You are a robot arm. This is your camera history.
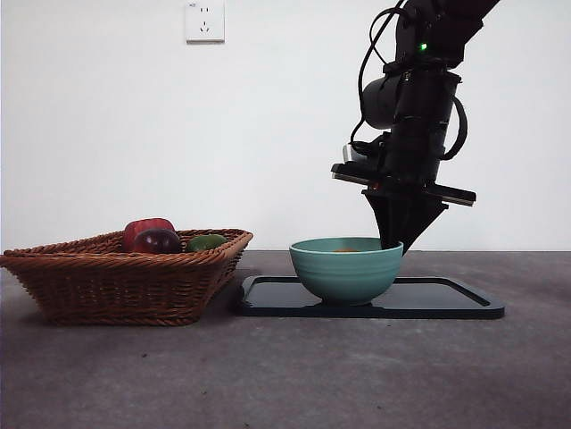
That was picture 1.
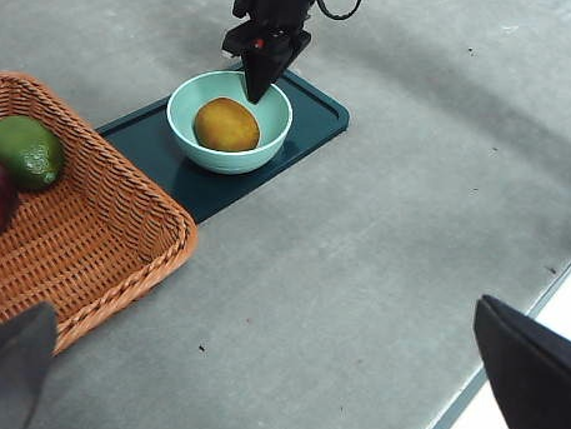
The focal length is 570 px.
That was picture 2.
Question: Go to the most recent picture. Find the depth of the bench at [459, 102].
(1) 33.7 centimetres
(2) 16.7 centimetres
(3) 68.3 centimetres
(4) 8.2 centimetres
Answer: (3)

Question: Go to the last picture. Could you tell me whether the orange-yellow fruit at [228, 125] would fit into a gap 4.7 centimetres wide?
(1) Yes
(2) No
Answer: (2)

